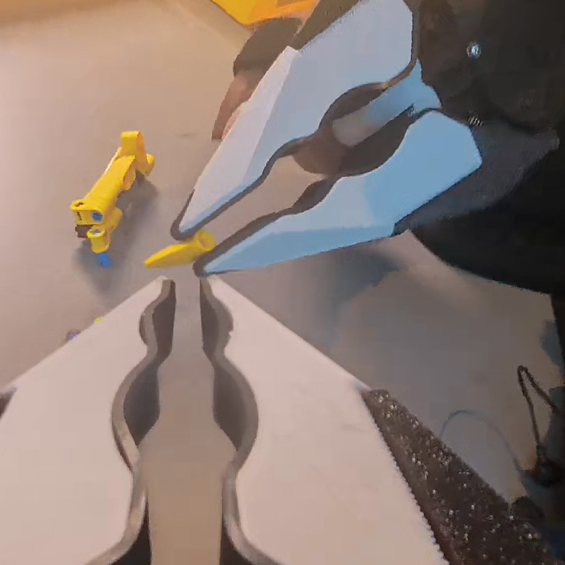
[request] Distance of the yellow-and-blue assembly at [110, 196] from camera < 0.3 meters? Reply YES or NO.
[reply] YES
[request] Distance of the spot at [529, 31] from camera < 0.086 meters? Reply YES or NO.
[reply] NO
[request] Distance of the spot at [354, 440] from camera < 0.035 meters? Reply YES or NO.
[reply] NO
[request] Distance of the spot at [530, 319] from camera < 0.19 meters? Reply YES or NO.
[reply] NO
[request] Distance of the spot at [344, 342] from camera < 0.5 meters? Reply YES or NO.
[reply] YES
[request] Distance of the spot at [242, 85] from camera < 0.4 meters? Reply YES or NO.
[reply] YES
